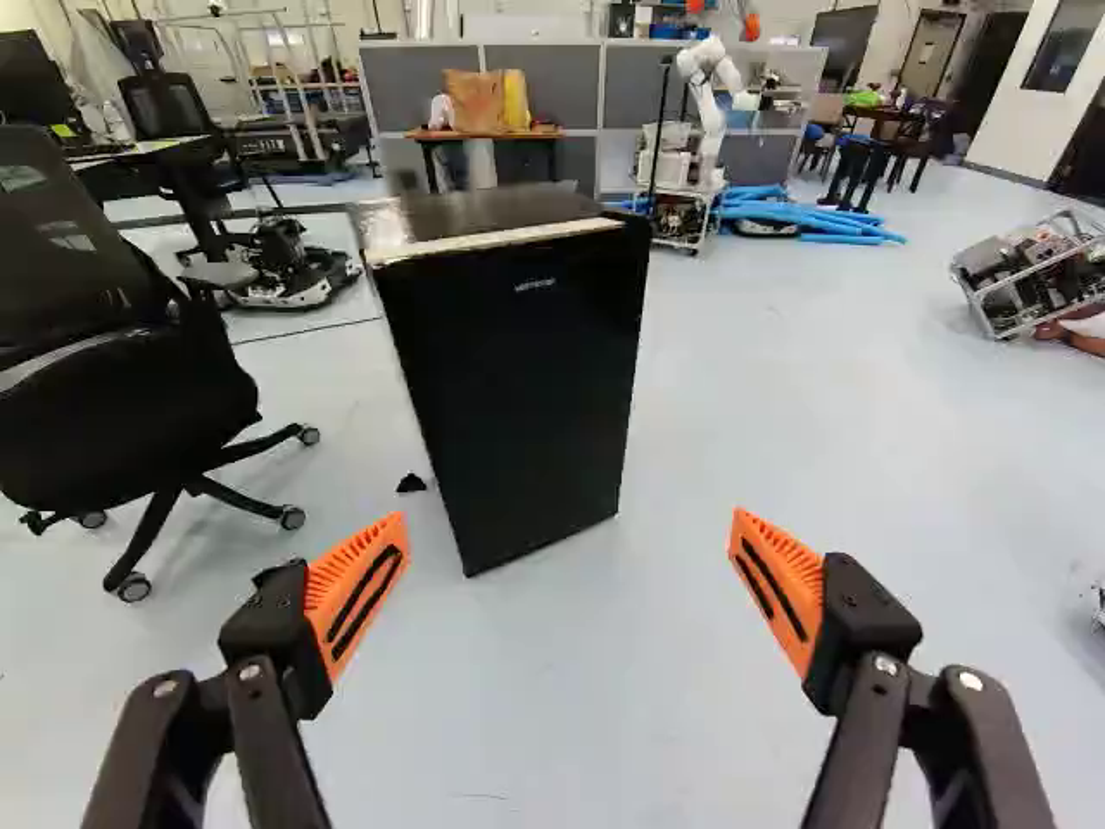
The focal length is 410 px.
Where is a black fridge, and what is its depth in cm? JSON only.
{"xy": [511, 285], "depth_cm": 64.5}
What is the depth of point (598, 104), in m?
2.990
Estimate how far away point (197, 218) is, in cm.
203.0
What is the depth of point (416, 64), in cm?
256.4
